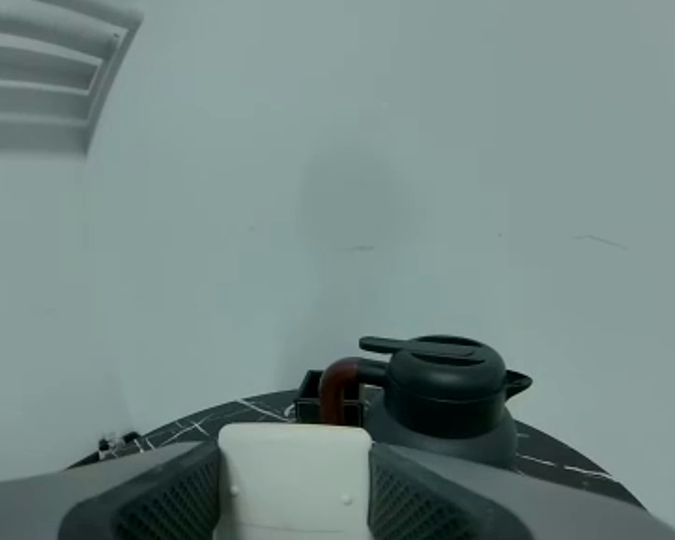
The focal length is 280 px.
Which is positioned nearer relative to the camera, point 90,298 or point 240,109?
point 240,109

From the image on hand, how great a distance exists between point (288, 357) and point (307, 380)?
12.15 inches

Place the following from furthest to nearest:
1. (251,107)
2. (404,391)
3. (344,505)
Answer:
(251,107), (404,391), (344,505)

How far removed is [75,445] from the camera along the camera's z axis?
833 millimetres

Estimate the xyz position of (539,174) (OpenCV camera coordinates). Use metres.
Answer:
(0.349, -0.171, 0.441)

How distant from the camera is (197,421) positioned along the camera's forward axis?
1.454 feet

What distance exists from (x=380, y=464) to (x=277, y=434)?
3.7 centimetres

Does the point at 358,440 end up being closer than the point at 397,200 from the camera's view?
Yes

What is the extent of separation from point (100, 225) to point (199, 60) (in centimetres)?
83.6

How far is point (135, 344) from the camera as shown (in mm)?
987

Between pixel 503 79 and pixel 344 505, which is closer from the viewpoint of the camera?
pixel 344 505

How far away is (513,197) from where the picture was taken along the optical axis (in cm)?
46.3

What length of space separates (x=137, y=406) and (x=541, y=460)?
1537 millimetres

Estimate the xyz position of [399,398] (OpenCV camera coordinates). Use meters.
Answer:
(0.049, 0.097, 0.200)

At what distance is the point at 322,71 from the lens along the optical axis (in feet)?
1.86

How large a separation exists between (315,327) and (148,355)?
31.75 inches

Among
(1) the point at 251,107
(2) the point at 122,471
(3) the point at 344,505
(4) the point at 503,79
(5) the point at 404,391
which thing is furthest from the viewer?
(1) the point at 251,107

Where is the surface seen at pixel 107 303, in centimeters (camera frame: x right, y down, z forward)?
(-106.5, 12.9, 105.5)

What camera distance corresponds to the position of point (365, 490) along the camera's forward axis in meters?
0.08

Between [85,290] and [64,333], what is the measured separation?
22.7 cm

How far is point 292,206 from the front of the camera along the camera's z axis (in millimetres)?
629

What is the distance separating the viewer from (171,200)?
0.79 meters

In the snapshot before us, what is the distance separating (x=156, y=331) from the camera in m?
0.91
